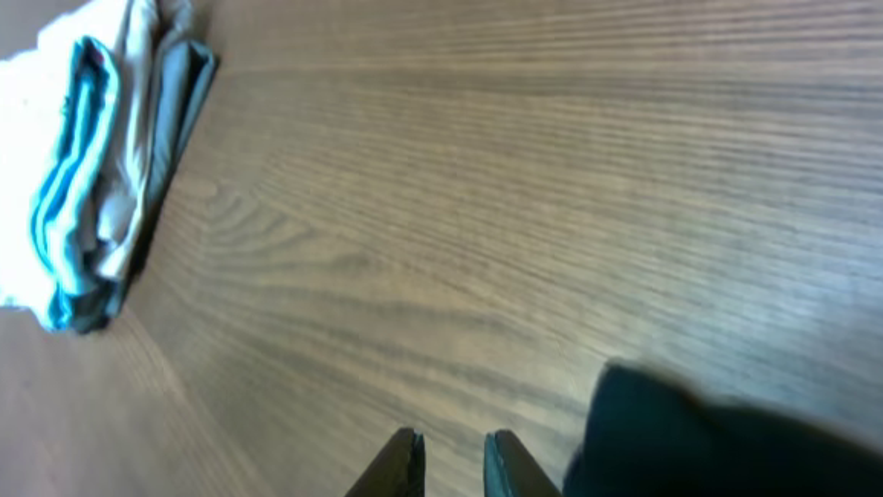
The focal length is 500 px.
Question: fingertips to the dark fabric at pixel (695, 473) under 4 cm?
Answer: no

